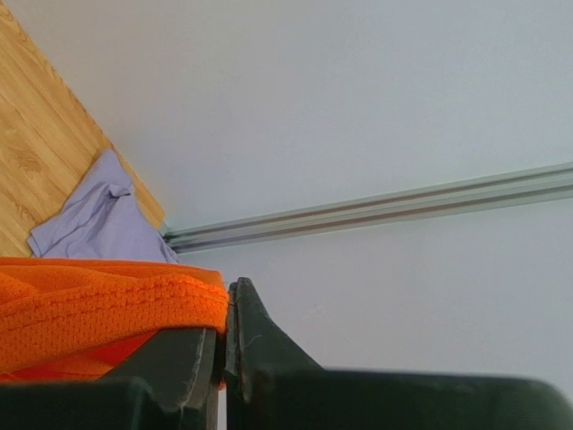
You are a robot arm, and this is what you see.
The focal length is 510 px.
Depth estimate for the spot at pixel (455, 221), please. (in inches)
The z-distance from the camera to the spot at pixel (455, 221) is 27.9 inches.
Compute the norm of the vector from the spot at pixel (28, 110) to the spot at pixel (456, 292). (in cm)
The direct distance between the spot at pixel (28, 110) and the spot at pixel (456, 292) works out to 58.8 centimetres.
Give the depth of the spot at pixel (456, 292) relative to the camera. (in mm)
Relative to the camera, the spot at pixel (456, 292) sits at a depth of 637 millimetres.
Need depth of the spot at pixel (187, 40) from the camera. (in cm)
In camera coordinates, the spot at pixel (187, 40) has a depth of 62.8 centimetres.
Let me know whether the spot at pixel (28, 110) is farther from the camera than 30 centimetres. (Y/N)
Y
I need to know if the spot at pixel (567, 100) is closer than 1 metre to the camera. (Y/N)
Y
